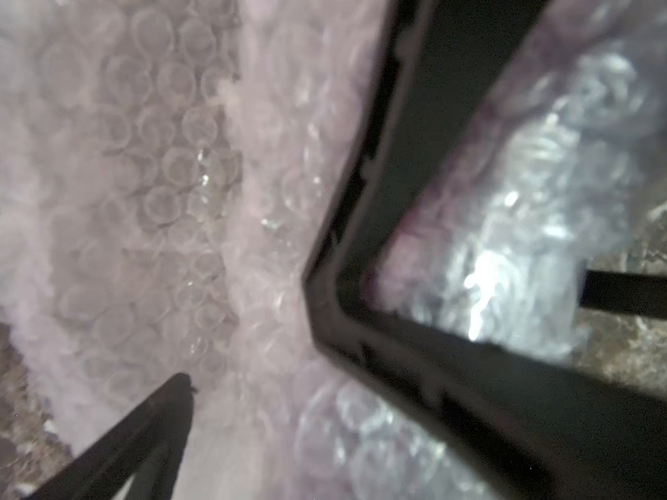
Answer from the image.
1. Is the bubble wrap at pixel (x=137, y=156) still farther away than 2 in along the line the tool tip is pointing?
Nope
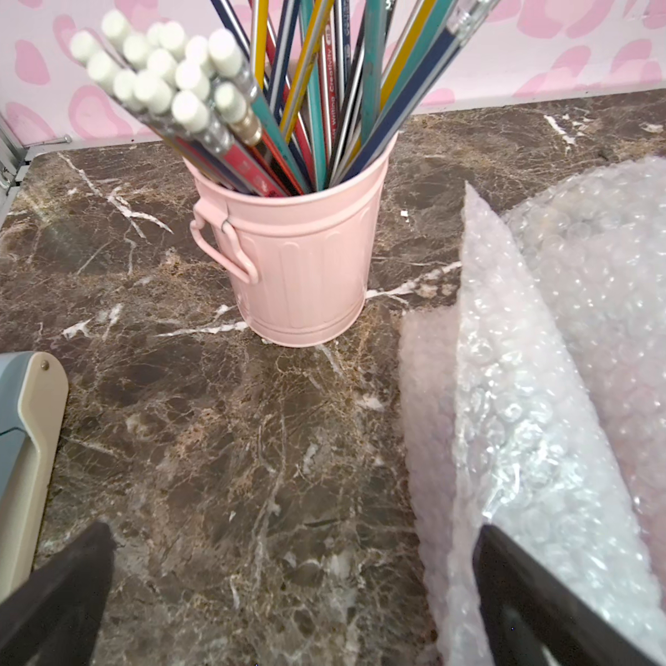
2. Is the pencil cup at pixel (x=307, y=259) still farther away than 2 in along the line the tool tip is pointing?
Yep
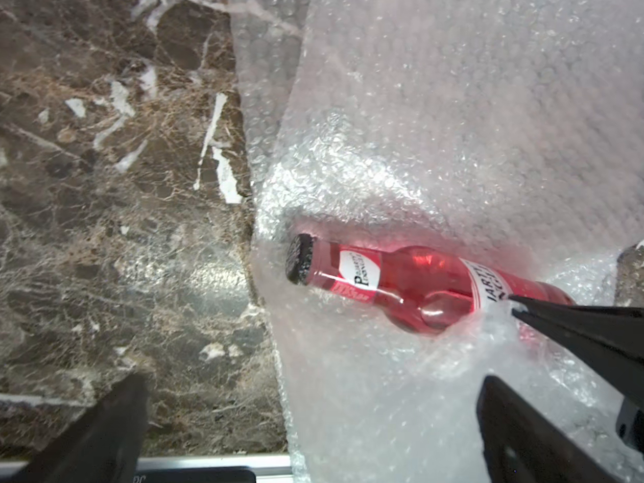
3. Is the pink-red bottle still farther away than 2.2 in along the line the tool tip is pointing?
Yep
